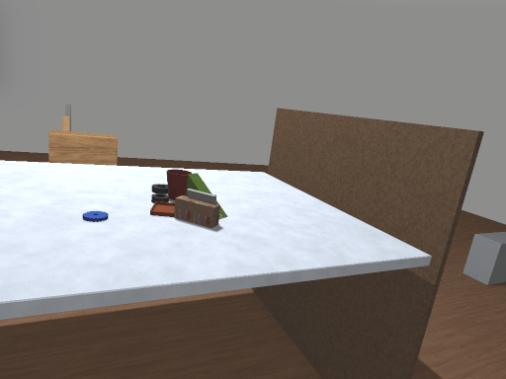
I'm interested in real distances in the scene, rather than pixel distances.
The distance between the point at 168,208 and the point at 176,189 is 0.10 m.
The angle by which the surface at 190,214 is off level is 90 degrees.
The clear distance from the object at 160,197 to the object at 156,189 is 0.06 m.
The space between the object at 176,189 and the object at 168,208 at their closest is 0.06 m.
